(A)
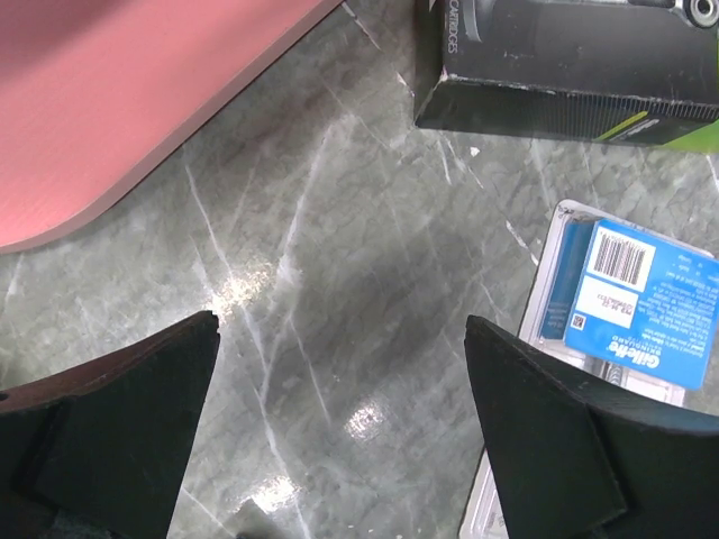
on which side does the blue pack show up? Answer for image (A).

right

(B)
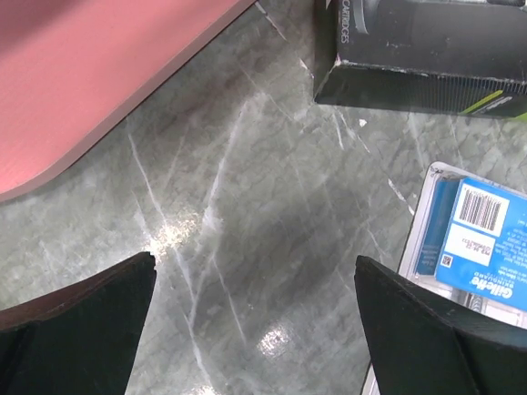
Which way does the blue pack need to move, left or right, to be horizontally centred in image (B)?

left

